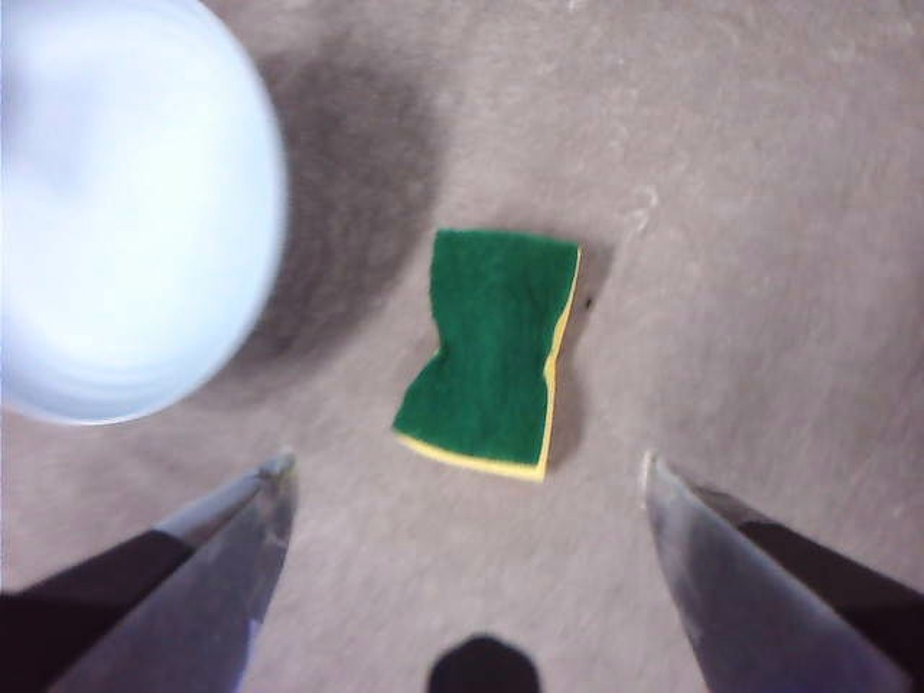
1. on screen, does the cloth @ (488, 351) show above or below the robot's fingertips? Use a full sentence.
In the picture, the cloth @ (488, 351) is above the robot's fingertips.
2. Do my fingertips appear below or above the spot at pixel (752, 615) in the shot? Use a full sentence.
The fingertips appear above the spot at pixel (752, 615) in the shot.
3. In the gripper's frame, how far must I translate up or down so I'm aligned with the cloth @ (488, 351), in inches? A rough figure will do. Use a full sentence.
The up/down move of the end effector in its own frame that lines it up with the cloth @ (488, 351) is 1 inch down.
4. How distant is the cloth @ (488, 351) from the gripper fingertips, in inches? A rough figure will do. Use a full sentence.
The distance from the fingertips to the cloth @ (488, 351) is 6 inches.
